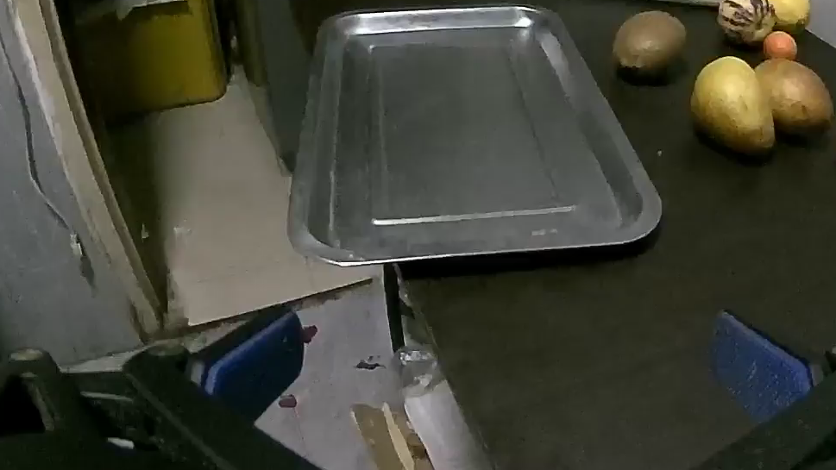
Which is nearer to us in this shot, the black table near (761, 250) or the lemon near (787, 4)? The black table.
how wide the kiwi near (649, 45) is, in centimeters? 6 cm.
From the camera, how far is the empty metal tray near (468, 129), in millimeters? 434 mm.
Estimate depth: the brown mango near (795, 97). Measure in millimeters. 417 mm.
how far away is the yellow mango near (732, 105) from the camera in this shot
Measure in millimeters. 400 mm.
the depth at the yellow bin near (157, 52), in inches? 62 in.
